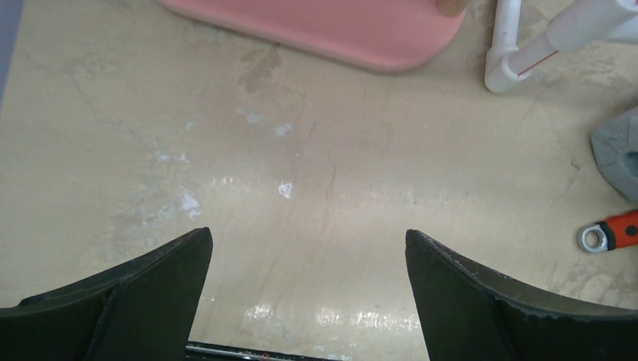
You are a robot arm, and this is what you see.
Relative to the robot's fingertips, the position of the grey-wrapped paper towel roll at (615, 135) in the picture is higher.
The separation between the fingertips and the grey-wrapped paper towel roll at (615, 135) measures 0.384m.
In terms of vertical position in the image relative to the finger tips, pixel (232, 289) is further down.
